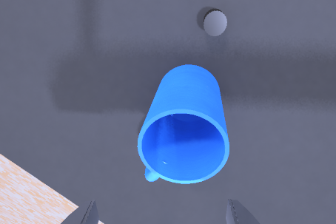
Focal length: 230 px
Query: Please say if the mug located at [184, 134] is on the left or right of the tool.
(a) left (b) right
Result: b
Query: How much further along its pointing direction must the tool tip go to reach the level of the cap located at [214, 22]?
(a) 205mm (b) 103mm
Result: b
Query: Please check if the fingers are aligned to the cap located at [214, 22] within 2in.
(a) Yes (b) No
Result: b
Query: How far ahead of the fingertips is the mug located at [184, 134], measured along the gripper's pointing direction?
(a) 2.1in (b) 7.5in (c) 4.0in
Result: c
